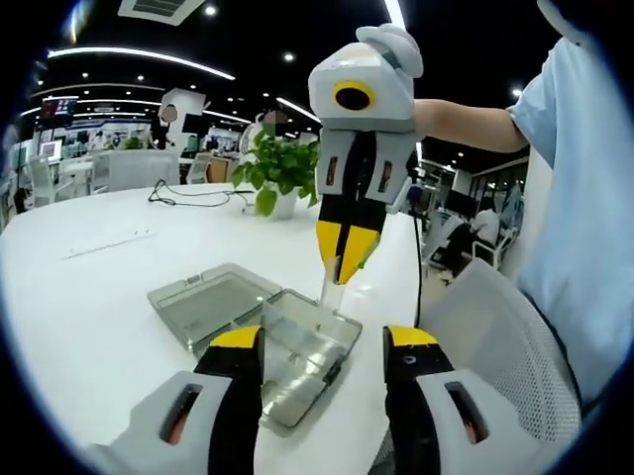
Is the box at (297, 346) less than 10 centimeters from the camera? no
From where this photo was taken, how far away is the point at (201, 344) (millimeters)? 157
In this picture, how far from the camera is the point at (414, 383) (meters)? 0.05
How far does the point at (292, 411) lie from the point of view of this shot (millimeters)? 149
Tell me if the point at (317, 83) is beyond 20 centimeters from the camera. no
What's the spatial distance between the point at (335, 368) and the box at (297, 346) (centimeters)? 8
